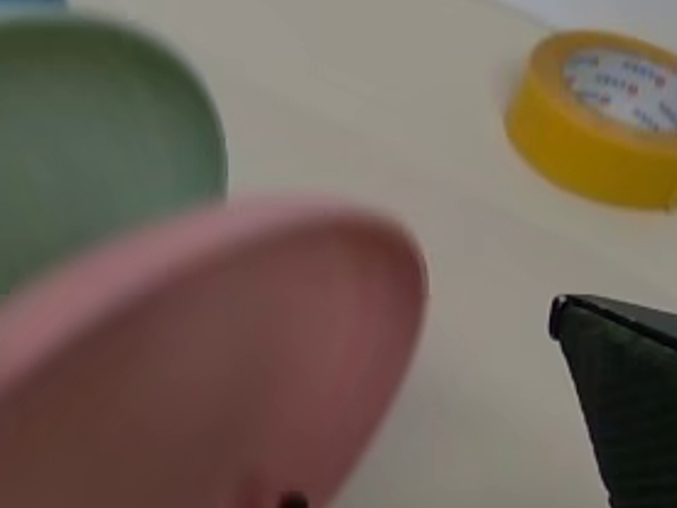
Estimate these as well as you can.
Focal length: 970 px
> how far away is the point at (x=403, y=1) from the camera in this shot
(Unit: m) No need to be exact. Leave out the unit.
0.60
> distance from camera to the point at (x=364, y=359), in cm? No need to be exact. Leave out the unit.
25
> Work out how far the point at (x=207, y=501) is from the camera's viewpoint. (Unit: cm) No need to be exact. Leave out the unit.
23
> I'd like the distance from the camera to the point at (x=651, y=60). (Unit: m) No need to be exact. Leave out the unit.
0.57
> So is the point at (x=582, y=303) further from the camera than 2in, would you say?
Yes
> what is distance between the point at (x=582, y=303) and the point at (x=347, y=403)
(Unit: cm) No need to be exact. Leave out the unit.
15
